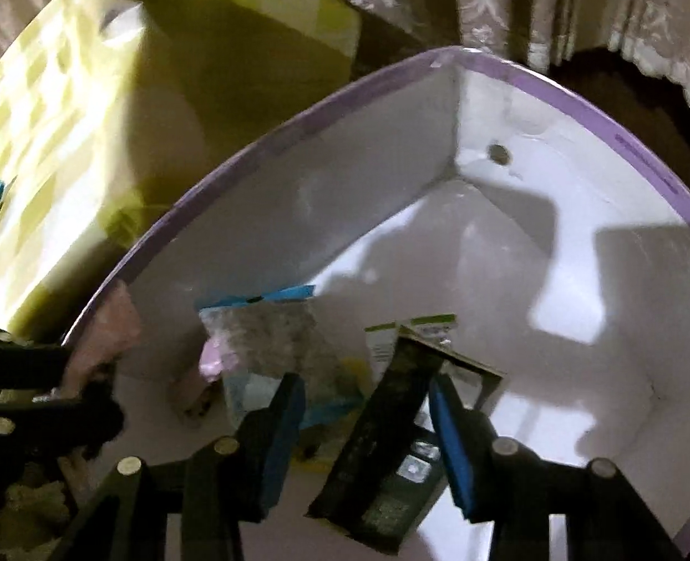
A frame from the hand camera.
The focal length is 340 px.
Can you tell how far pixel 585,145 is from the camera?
12.9 centimeters.
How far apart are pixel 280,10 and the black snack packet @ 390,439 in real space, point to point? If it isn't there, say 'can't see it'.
36.1 centimeters.
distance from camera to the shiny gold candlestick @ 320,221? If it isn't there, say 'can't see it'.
can't see it
